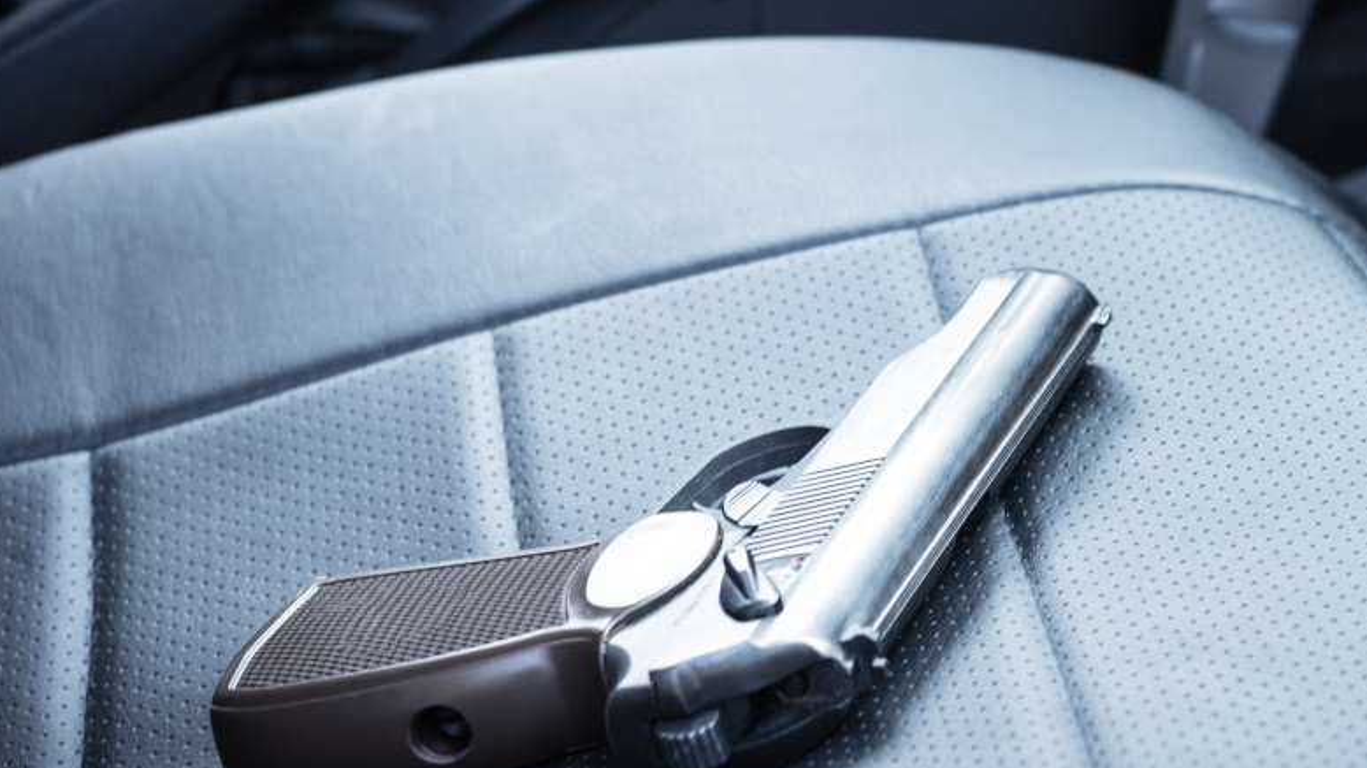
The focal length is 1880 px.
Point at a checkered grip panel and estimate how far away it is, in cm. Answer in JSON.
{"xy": [417, 615], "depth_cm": 37.0}
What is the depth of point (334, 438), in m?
0.433
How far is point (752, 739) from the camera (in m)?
0.349
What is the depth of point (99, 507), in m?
0.432
